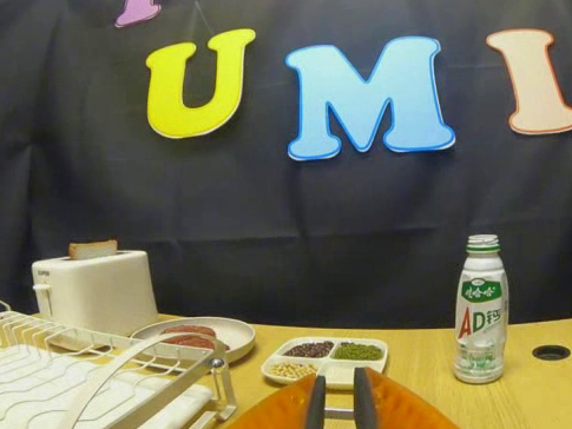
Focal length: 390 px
Quick one: the drink bottle near <481, 310> or the point at <415, 79>, which is farther out from the camera?

point at <415, 79>

Of the white toaster near <94, 288> and the point at <444, 385>, which is a longer way from the camera?

white toaster near <94, 288>

From the drink bottle near <481, 310>, how far is the white toaster near <94, 288>? Measure in centimeters.

53

Find the distance between the point at <236, 363> and the camera. Measure in centimeters.

48

Length of the straight line joining the point at <356, 35> and the point at <236, 363>? Measure in centimeters.

70

For this image, determine the depth of the point at <356, 35>. Measure in centimeters.

69

How far into the scene is the point at <289, 251>, counting from the camera? Measure in centimeters.

73

Distance of the point at <186, 64> from camera < 200 centimeters?

Yes

